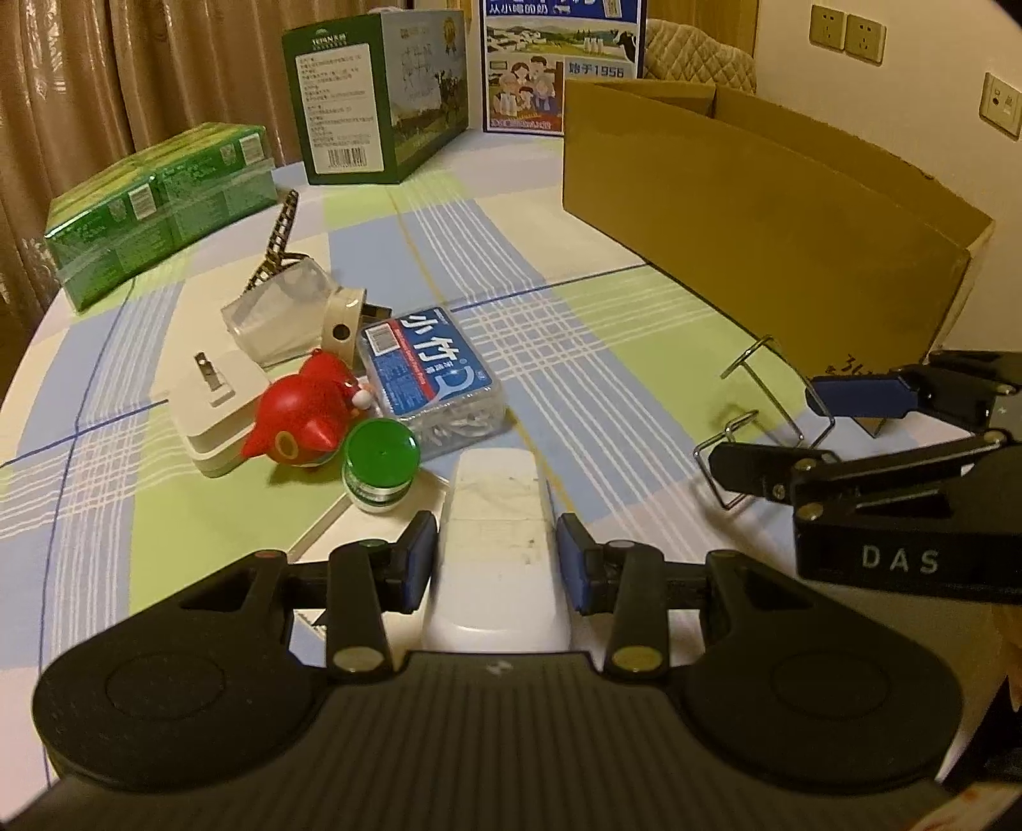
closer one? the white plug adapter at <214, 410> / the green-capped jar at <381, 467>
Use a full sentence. Checking the white plug adapter at <214, 410> against the green-capped jar at <381, 467>, the one with less depth is the green-capped jar.
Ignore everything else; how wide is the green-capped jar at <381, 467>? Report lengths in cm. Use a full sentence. The green-capped jar at <381, 467> measures 3.1cm across.
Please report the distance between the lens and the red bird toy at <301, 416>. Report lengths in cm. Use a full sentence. The camera sees the red bird toy at <301, 416> at a depth of 19.8cm.
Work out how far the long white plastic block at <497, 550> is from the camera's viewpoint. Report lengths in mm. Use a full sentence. The camera is separated from the long white plastic block at <497, 550> by 128mm.
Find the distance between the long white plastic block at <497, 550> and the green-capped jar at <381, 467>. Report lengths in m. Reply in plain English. Straight-line distance, the long white plastic block at <497, 550> to the green-capped jar at <381, 467>: 0.073m.
